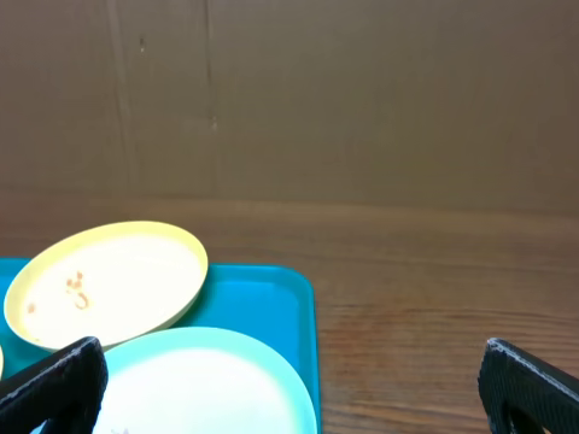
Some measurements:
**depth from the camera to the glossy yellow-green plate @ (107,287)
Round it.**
Approximately 16 in.

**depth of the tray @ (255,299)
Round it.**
Approximately 16 in.

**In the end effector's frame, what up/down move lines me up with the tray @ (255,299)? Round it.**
Move the gripper 7 in down.

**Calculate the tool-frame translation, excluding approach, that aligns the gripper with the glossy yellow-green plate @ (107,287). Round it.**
Move 8 in left and 6 in down.

